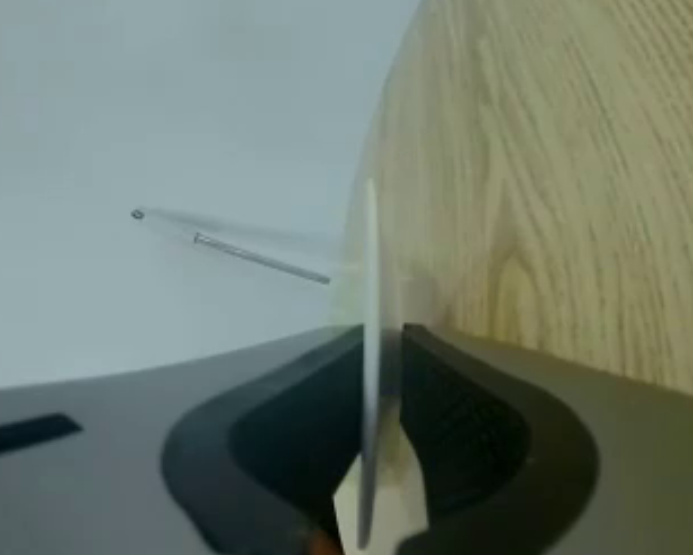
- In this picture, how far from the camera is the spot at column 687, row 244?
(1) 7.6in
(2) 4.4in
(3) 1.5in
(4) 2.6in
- 4
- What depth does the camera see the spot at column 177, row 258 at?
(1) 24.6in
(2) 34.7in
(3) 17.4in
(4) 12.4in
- 2
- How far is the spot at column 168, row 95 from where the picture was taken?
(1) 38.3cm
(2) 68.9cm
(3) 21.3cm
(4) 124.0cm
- 2
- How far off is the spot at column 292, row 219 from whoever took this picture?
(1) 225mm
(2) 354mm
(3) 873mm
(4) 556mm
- 3
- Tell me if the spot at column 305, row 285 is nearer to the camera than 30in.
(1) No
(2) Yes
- 1
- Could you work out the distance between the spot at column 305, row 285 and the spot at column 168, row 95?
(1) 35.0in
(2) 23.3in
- 2
